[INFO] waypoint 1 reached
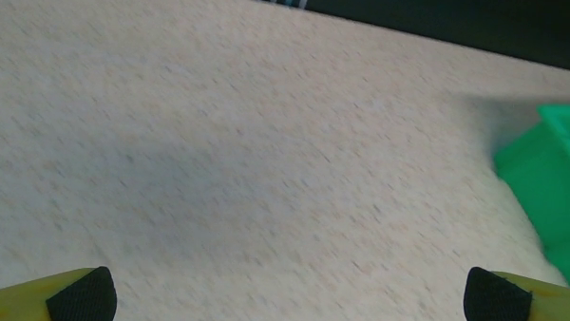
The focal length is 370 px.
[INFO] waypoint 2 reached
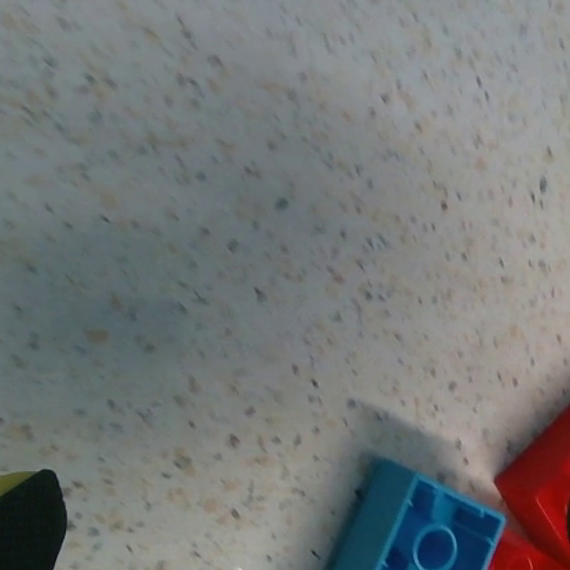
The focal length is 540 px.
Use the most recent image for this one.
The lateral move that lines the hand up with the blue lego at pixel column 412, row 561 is 25 millimeters right.
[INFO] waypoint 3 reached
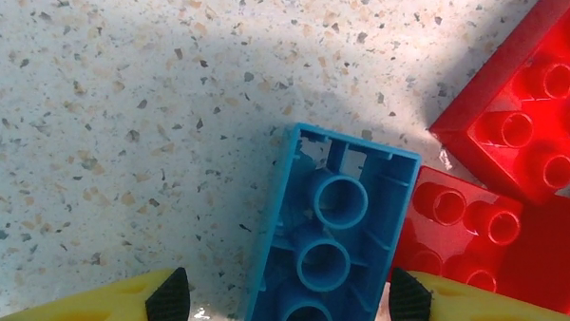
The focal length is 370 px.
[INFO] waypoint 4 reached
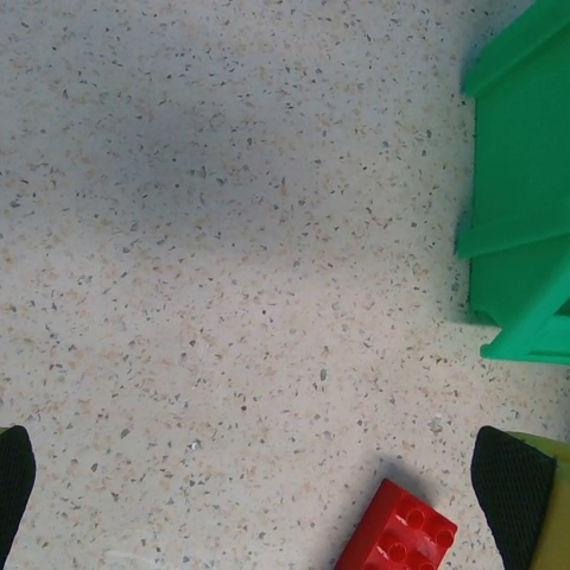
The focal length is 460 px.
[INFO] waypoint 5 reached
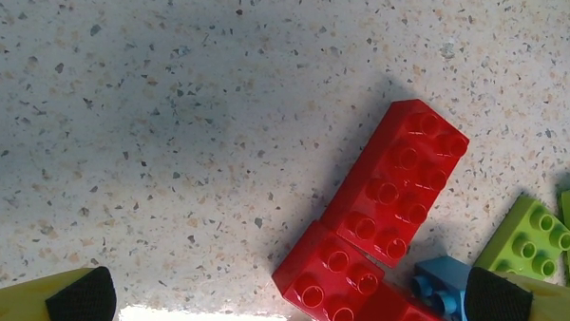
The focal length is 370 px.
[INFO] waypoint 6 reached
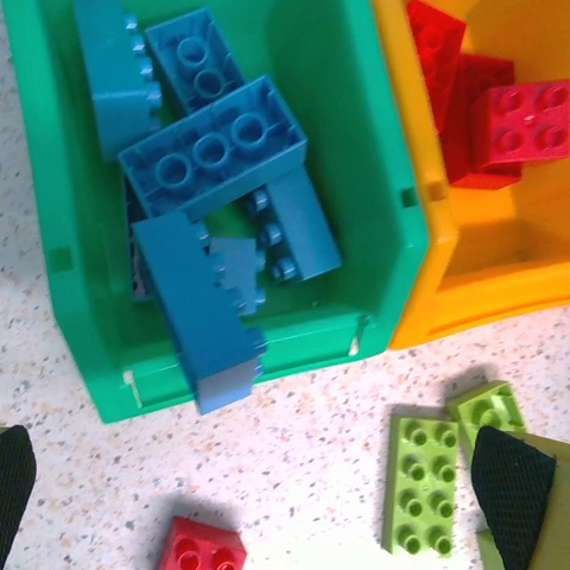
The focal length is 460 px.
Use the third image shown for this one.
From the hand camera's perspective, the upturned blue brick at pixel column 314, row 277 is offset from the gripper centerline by 6 millimeters up.
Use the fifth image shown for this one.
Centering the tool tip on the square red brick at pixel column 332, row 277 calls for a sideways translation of 17 millimeters right.
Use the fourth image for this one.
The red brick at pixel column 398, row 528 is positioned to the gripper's right.
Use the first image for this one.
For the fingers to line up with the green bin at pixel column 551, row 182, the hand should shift 240 millimeters right.
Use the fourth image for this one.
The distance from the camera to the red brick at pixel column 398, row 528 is 201 millimeters.
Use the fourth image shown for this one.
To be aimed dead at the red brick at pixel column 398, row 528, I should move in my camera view down.
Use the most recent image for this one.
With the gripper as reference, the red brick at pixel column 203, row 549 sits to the left.
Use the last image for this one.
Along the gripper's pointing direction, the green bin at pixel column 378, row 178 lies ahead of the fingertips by 93 millimeters.
